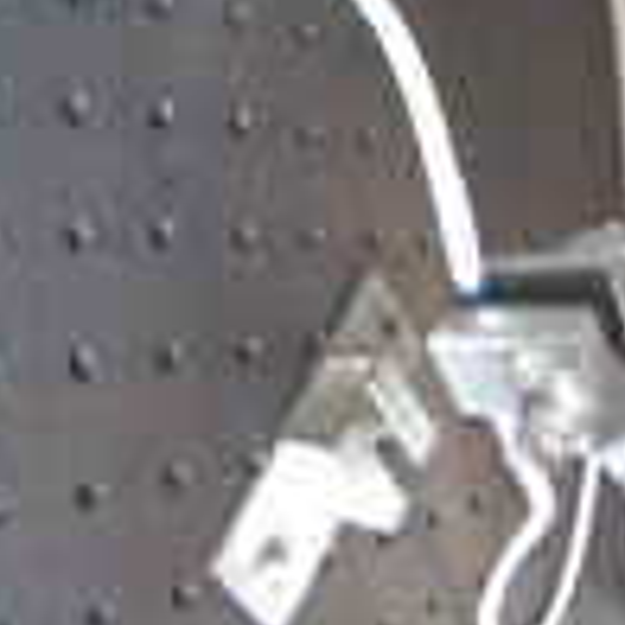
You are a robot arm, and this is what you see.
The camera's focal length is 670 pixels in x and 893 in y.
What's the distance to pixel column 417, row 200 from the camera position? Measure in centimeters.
about 23.4 cm
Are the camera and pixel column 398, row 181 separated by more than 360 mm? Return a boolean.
false
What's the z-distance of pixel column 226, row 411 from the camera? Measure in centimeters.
about 18.6 cm
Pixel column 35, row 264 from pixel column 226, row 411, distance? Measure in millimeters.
about 61 mm
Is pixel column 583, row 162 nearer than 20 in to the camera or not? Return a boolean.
true
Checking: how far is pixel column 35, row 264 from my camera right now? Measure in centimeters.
about 15.6 cm
